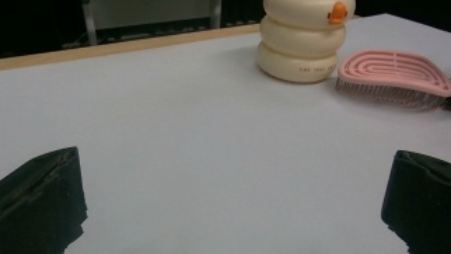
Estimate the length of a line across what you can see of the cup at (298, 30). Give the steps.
Actual size ≈ 9.6 cm
Endpoints: (261, 26), (345, 37)
Size in pixels = √((345 − 261)² + (37 − 26)²) = 85 px
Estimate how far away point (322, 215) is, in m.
0.215
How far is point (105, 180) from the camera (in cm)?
23.4
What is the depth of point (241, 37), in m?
0.500
